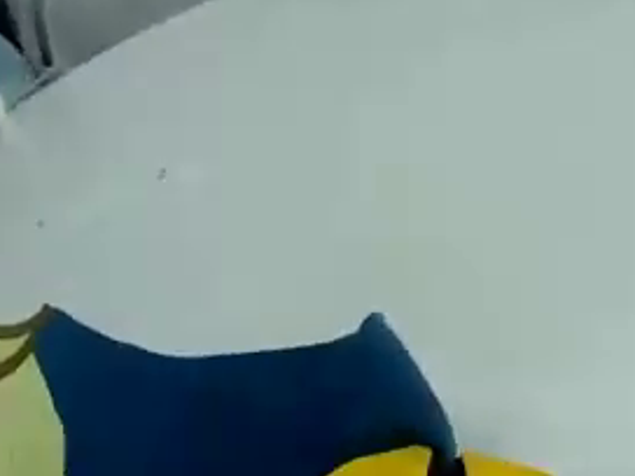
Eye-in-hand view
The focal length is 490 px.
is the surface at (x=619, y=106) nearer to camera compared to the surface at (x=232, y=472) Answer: Nope
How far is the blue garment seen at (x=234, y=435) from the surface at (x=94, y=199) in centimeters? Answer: The distance is about 36.8 cm.
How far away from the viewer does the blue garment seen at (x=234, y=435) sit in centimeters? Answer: About 26.4 cm from the camera.
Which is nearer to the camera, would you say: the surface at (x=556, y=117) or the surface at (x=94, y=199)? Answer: The nearer one is the surface at (x=556, y=117).
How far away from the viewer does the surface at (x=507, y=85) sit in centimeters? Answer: It's about 38.5 cm away.
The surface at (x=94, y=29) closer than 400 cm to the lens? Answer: Yep
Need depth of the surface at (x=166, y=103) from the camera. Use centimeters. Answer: It's roughly 61.5 cm from the lens.
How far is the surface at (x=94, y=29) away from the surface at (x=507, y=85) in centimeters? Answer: Straight line: 262.7 cm.
